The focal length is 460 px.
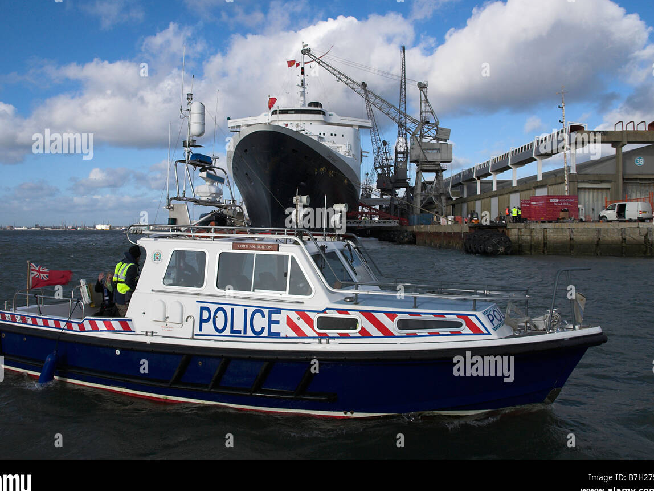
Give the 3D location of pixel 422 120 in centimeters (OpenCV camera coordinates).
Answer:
(1154, -1520, 5610)

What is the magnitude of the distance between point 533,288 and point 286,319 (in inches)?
499

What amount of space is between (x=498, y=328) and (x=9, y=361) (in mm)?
7269

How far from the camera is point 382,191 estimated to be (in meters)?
67.8

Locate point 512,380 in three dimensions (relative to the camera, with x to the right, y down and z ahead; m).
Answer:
(2.17, 1.58, 5.46)

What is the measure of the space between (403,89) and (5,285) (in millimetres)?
61516

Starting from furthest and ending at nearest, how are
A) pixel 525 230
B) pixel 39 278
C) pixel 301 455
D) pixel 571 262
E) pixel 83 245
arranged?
pixel 83 245
pixel 525 230
pixel 571 262
pixel 39 278
pixel 301 455

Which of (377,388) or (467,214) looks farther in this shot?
(467,214)

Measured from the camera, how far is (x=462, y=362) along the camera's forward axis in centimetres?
530

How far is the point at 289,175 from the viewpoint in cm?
2871

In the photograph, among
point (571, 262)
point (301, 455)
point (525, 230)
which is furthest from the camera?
point (525, 230)

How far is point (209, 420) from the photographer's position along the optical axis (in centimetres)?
591

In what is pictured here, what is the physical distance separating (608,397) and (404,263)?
19956 millimetres

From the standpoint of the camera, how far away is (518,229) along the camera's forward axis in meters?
31.4

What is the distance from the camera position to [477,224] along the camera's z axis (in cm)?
3356

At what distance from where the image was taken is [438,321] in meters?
5.51

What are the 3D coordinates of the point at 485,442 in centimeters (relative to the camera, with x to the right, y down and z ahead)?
(186, 231, 547)

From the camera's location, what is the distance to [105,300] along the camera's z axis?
7116mm

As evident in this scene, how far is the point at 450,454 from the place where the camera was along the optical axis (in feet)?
17.3

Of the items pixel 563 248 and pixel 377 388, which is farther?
pixel 563 248

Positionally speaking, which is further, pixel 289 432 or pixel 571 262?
pixel 571 262

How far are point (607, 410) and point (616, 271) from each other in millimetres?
16869

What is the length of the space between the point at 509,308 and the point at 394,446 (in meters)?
2.48
